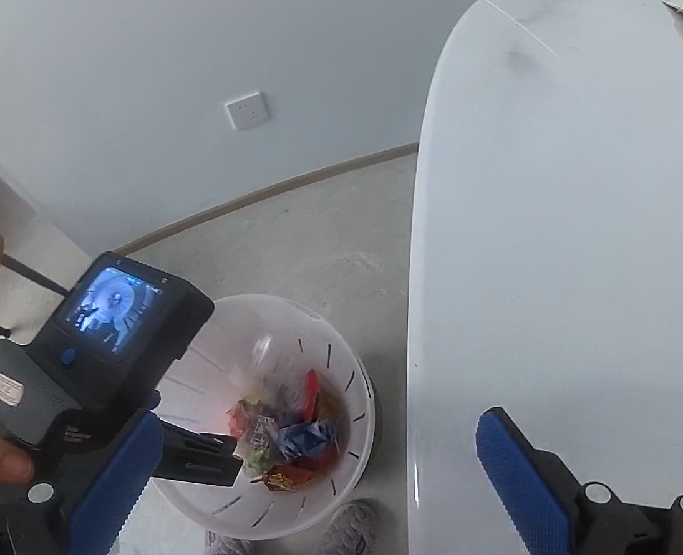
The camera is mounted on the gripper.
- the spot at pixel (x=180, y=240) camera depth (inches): 41.6
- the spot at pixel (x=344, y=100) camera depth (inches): 34.8
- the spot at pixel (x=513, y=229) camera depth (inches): 6.2
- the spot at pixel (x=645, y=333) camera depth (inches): 5.2
